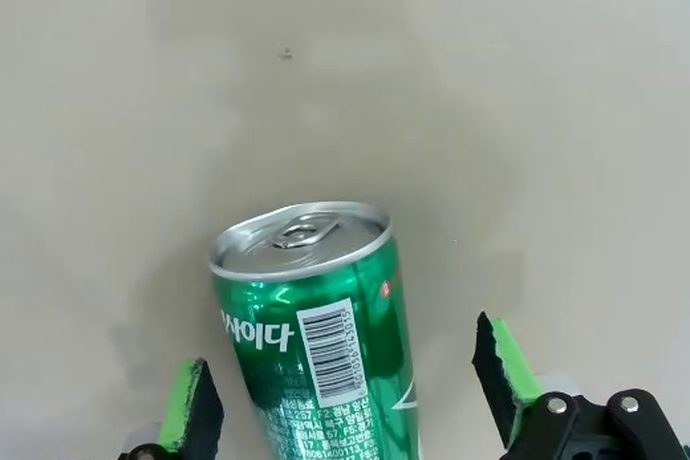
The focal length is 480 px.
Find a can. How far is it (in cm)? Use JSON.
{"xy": [305, 272], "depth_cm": 11.2}
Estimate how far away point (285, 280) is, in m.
0.113
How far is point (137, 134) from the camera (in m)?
0.142
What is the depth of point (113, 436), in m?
0.173
